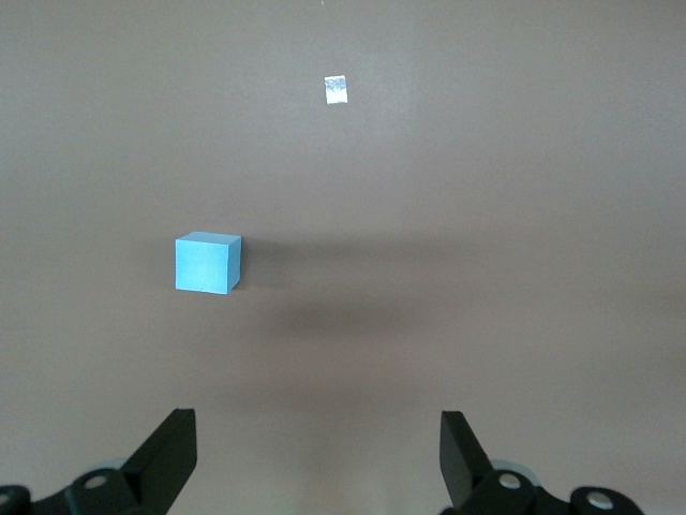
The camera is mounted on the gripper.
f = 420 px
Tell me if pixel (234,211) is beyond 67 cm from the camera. no
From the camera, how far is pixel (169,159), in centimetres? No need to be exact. 50 cm
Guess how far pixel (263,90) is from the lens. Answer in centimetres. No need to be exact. 48 cm
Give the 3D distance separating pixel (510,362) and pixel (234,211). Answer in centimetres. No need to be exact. 42 cm
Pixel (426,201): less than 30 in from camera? yes
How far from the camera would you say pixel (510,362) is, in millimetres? 568 mm
